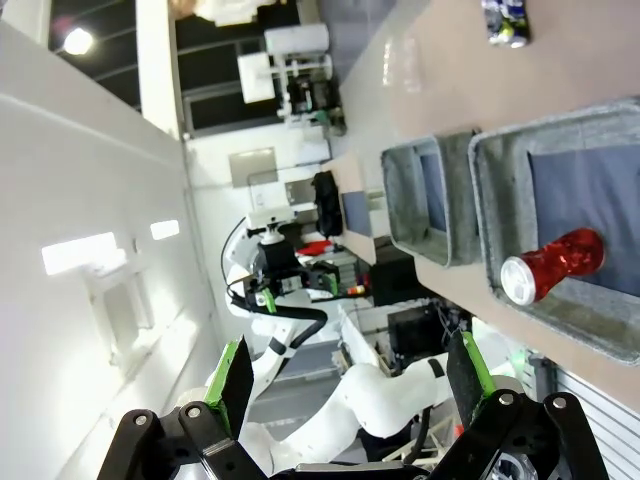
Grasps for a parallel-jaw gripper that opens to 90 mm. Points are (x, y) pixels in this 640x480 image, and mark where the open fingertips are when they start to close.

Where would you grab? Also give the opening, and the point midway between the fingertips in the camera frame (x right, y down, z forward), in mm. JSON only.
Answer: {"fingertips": [[535, 235], [541, 313]], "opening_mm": 81, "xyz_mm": [224, 27, 324]}

